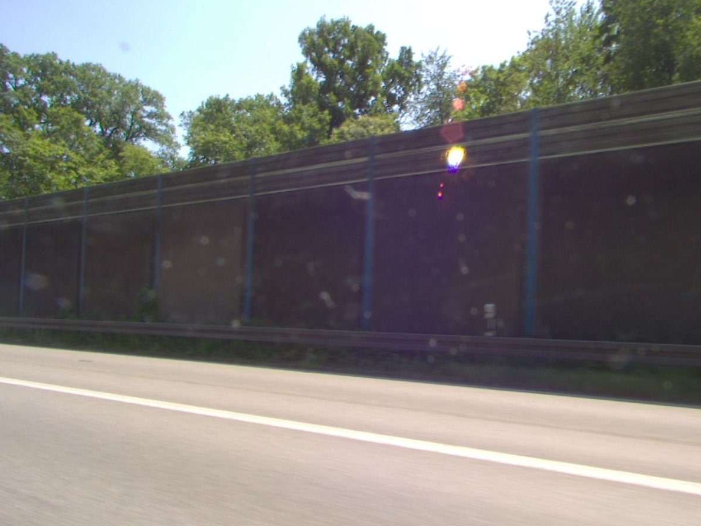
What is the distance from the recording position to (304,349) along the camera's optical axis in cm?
1356

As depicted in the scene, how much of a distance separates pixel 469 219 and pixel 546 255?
1.84m

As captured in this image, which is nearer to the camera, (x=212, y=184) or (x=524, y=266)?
(x=524, y=266)

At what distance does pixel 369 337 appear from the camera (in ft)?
38.4

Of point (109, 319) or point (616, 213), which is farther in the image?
point (109, 319)

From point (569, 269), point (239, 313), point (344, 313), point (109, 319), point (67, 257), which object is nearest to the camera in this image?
point (569, 269)

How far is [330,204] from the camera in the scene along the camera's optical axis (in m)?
14.4

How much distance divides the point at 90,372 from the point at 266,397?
4.91 meters

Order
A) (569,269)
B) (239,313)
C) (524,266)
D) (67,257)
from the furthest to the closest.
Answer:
(67,257)
(239,313)
(524,266)
(569,269)

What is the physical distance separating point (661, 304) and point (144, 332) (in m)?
12.8

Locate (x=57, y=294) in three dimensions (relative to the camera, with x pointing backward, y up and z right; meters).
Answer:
(-21.81, -1.09, -10.30)

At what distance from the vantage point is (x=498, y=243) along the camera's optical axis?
1162cm

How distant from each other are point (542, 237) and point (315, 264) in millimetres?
5826

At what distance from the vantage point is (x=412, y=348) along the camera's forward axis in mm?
11051

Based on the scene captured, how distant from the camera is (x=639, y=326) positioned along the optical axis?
9.79m

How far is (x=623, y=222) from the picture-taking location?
10.1 meters

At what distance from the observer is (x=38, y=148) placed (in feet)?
157

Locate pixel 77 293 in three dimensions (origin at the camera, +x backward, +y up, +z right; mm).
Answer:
(-21063, -1044, -9318)

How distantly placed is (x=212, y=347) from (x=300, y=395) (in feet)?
22.8

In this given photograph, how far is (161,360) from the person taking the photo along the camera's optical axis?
13612 millimetres

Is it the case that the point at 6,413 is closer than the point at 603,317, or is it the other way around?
the point at 6,413

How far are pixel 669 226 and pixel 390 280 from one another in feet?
19.4

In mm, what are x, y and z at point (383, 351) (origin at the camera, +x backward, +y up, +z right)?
(-12252, -1811, 730)
